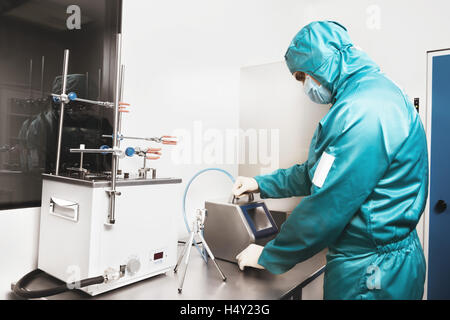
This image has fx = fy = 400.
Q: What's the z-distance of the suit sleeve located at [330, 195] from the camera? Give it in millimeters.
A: 1067
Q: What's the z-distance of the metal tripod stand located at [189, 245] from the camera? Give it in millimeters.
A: 1219
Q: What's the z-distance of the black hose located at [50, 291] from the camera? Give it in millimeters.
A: 970
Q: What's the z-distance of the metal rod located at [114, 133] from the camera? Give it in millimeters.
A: 1060
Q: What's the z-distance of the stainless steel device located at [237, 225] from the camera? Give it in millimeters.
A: 1382
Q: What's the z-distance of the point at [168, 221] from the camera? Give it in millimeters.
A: 1193
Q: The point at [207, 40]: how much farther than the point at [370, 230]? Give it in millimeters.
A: 744
